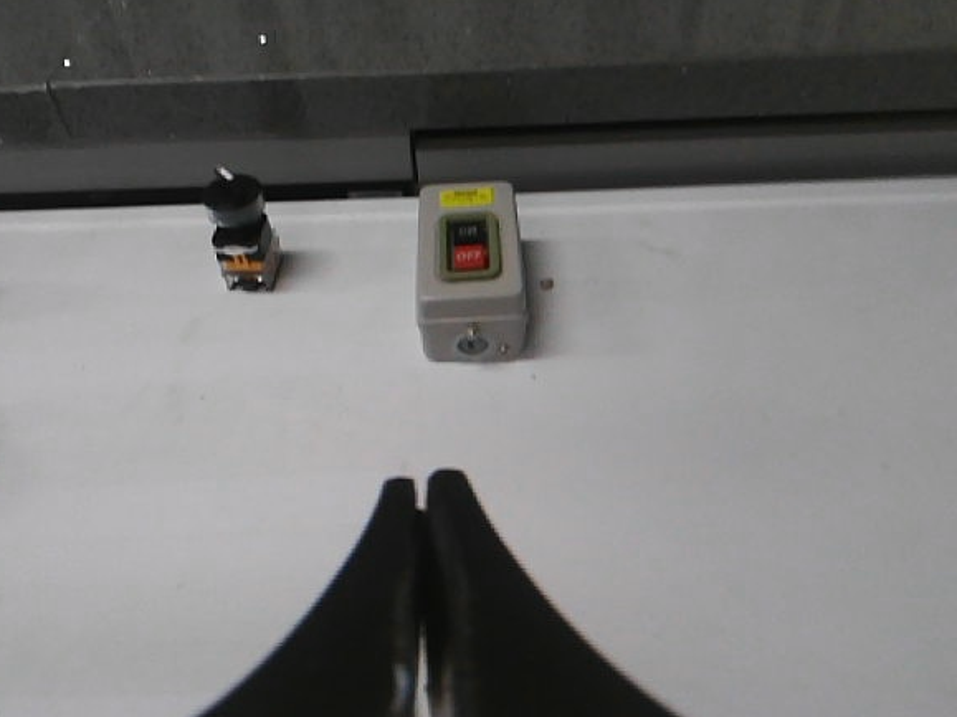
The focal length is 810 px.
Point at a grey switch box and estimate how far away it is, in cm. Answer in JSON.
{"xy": [470, 260], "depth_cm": 43.1}
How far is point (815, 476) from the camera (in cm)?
38.2
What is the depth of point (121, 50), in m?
0.533
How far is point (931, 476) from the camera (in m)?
0.378
